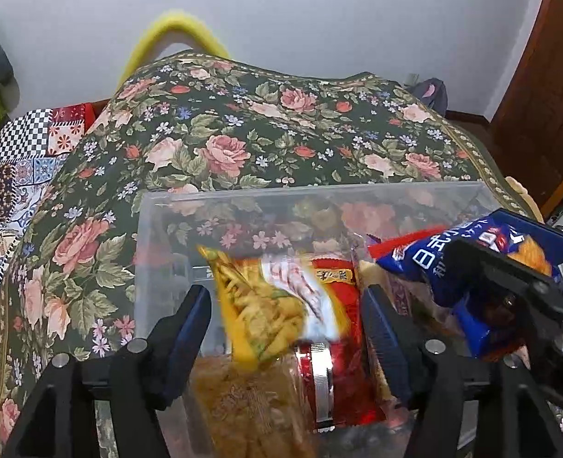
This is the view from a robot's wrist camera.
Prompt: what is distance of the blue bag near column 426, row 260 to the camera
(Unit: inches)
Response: 4.8 in

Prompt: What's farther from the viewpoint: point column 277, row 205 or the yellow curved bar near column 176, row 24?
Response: The yellow curved bar near column 176, row 24

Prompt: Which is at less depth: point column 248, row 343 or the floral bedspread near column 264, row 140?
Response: Point column 248, row 343

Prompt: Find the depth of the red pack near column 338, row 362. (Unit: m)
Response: 0.144 m

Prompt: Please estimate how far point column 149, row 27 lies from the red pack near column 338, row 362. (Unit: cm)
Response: 131.0 cm

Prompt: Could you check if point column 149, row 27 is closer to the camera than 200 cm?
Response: Yep

